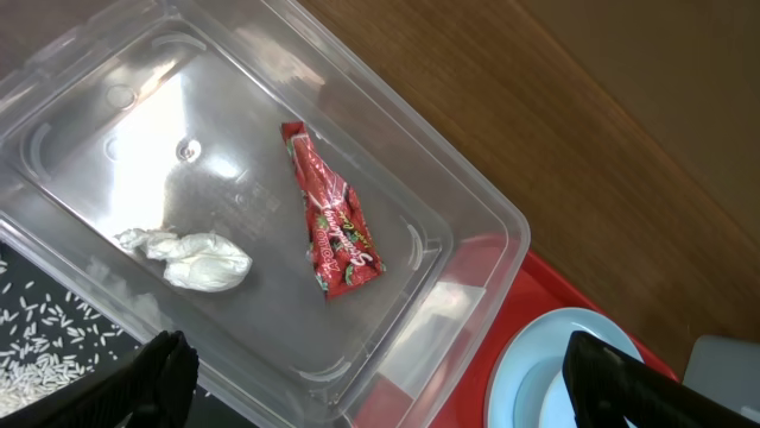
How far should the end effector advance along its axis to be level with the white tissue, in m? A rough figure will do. Close to 0.14 meters.
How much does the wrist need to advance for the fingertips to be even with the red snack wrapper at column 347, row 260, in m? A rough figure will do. It's 0.18 meters.
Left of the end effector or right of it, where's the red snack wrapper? For the red snack wrapper, it's left.
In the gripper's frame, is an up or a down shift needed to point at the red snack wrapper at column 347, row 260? Move down.
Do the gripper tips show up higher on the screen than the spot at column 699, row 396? Yes.
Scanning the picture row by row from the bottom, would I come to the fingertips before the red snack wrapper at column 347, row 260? Yes.
